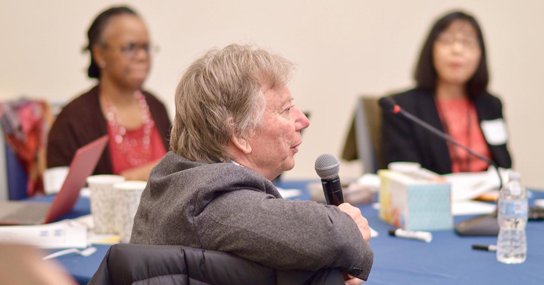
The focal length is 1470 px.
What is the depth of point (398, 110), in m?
3.75
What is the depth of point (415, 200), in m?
3.70
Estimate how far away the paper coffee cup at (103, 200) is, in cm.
367.5
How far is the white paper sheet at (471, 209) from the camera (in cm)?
389.0
